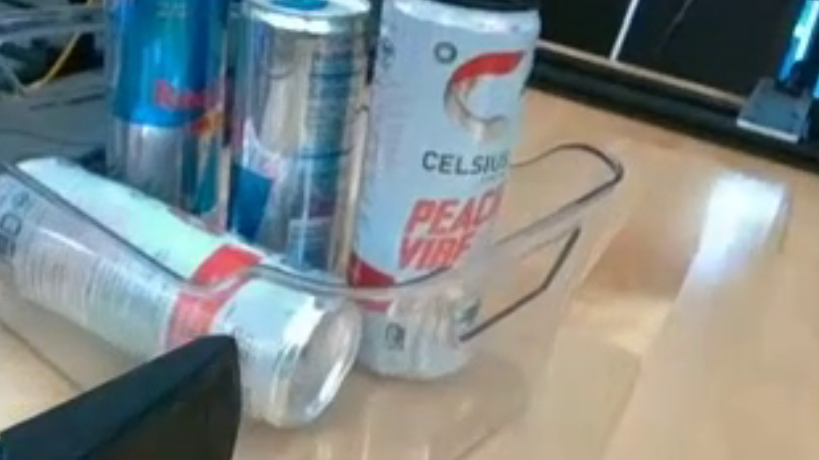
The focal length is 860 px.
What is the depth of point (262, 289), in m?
0.302
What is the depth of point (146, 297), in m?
0.307
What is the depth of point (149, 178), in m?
0.384
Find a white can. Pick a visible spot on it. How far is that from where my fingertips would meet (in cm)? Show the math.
Where the fingertips would meet: pixel (517, 380), depth ≈ 11.0 cm
White can: pixel (40, 247), depth ≈ 32.9 cm
Ahead = object depth - fingertip depth = 32.9 - 11.0 = 21.9 cm
Right of the fingertips ≈ -16.3 cm
Down from the fingertips ≈ -1.3 cm
Distance = sqrt(ahead^2 + right^2 + down^2) = sqrt(21.9^2 + (-16.3)^2 + (-1.3)^2) = 27.3 cm
